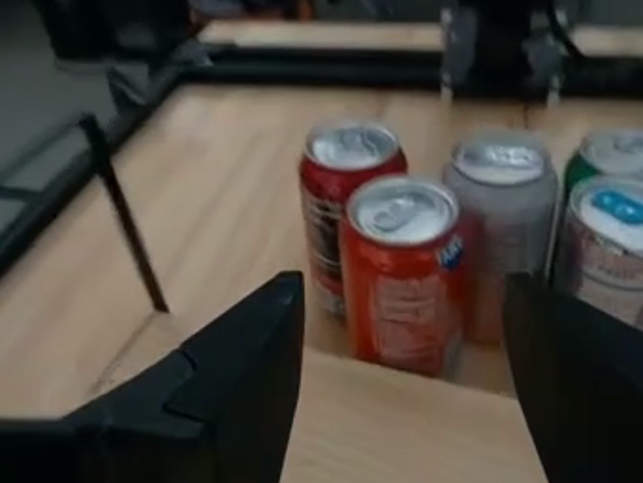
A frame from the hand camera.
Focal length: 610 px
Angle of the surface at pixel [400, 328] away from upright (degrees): 0
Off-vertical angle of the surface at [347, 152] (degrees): 87
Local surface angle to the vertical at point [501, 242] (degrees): 1
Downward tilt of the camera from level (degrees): 41
